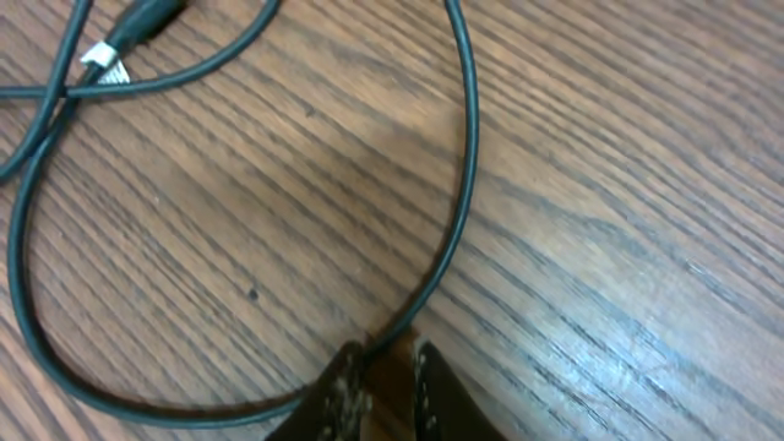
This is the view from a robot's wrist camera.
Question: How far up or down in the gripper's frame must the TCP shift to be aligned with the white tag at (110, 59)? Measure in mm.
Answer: up: 64

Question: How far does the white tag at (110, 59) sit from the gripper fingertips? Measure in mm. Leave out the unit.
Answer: 123

